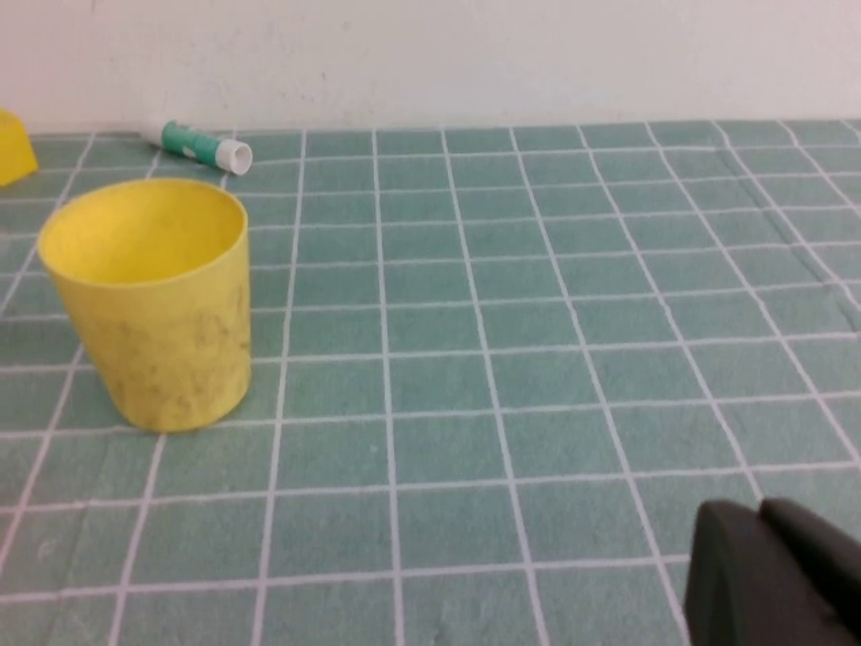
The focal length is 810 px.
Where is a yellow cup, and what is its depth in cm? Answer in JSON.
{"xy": [152, 308], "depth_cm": 29.9}
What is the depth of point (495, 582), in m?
0.301
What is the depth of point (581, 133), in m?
0.604
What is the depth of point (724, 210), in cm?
52.3
